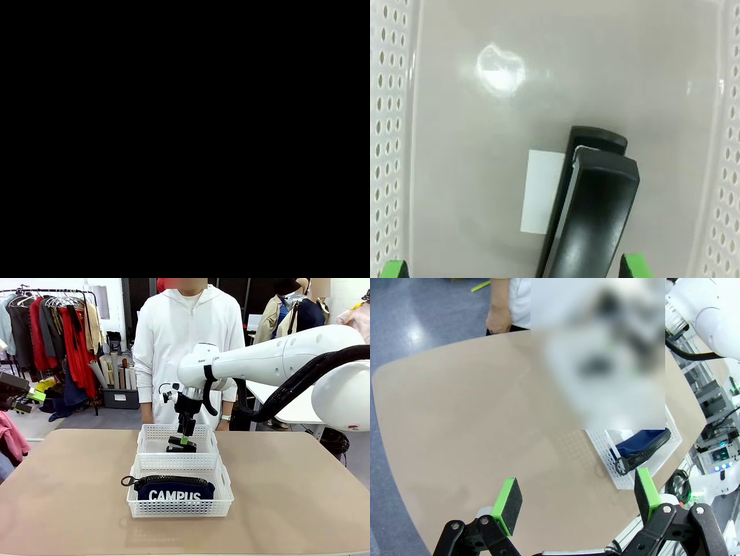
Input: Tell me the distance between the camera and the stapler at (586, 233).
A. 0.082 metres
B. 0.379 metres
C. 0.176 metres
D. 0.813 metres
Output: C. 0.176 metres
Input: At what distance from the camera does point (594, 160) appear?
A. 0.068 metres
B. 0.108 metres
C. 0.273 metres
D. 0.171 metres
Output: D. 0.171 metres
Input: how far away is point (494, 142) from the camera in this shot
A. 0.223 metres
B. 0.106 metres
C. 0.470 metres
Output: A. 0.223 metres
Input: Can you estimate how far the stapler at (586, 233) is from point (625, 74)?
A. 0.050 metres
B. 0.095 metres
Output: B. 0.095 metres
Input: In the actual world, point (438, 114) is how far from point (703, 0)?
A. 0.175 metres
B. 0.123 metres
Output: A. 0.175 metres
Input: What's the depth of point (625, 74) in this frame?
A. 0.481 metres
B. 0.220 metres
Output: B. 0.220 metres
